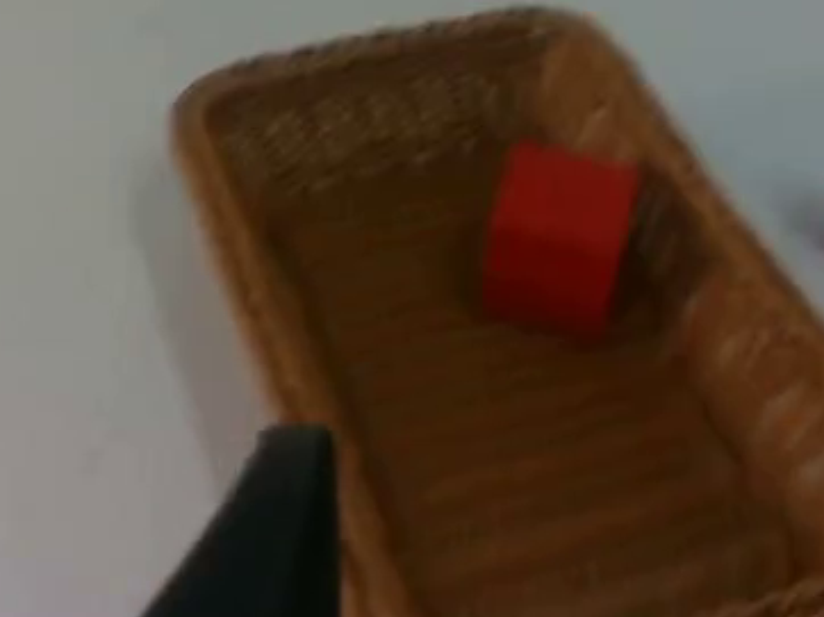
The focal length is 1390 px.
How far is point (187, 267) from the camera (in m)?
0.590
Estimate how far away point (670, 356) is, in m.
0.539
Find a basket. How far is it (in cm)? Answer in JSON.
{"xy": [695, 479], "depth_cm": 49.6}
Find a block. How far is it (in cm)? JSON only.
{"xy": [563, 206], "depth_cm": 52.2}
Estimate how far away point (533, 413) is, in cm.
51.9
